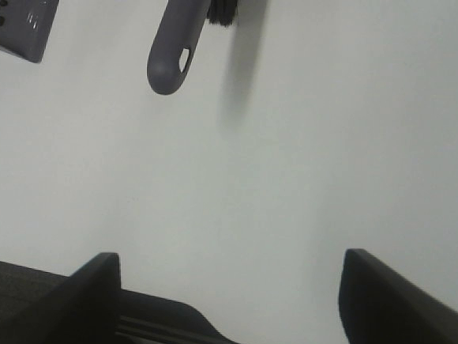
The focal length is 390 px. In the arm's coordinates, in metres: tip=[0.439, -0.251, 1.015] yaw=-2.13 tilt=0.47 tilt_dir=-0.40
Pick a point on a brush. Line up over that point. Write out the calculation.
Brush: pixel (183, 20)
Spot straight below the gripper: (243, 234)
Gap right in the picture ≈ -0.043 m
Gap up in the picture ≈ 0.165 m
Picture right, in the arm's axes = (cos(yaw), sin(yaw)) = (cos(-2.13), sin(-2.13)) = (-0.531, -0.848)
Picture up, in the arm's axes = (-sin(yaw), cos(yaw)) = (0.848, -0.531)
Move = gap right × picture right + gap up × picture up = -0.043 × (-0.531, -0.848) + 0.165 × (0.848, -0.531) = (0.163, -0.051) m
Goal = tip + move = (0.439, -0.251) + (0.163, -0.051) = (0.602, -0.302) m
Length of the move = √(0.163² + (-0.051)²) = 0.171 m
Lined up already (within 0.02 m)? 0.171 ≥ 0.02, so no
